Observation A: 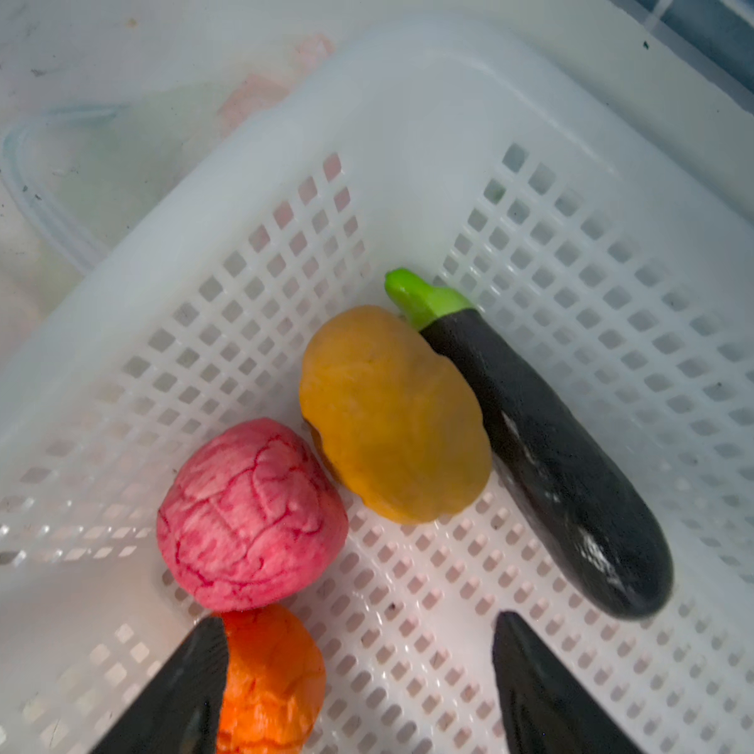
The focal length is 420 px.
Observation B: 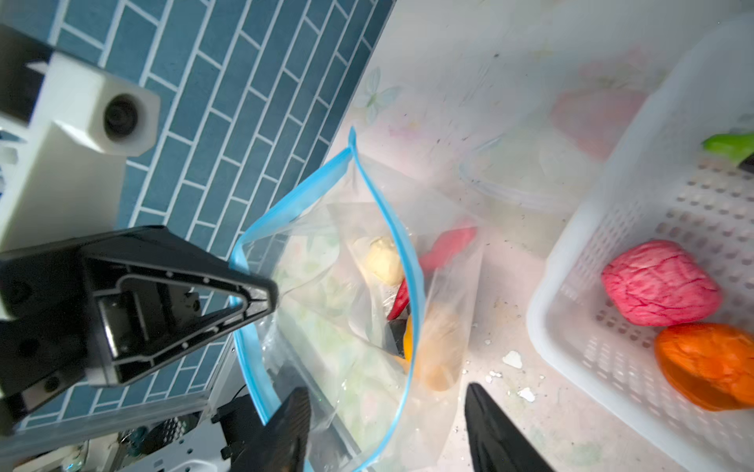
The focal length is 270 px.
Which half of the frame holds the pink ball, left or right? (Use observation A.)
left
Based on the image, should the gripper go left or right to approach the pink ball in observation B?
right
